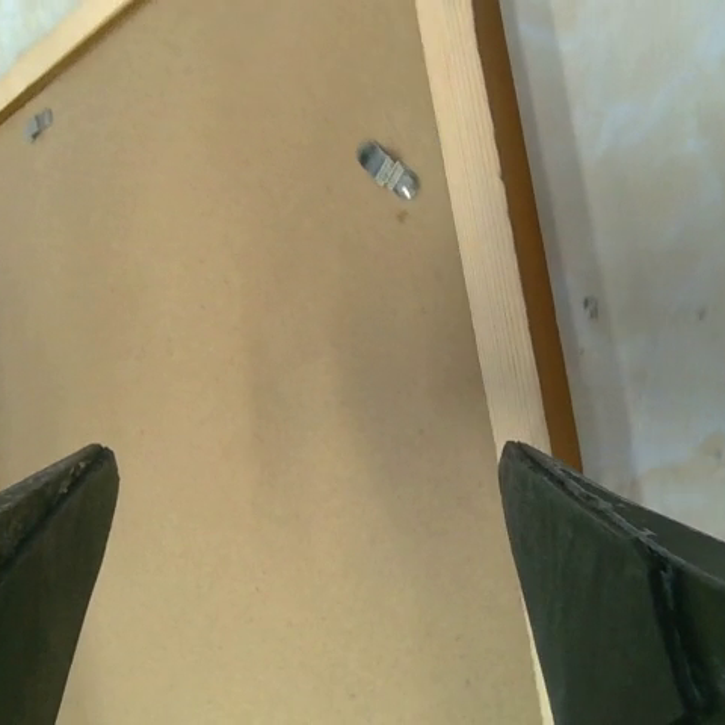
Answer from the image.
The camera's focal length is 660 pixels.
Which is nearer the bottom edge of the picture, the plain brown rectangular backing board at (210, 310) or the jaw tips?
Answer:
the jaw tips
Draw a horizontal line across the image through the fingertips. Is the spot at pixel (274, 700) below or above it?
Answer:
below
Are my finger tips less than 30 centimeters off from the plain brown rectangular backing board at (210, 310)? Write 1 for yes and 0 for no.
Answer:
1
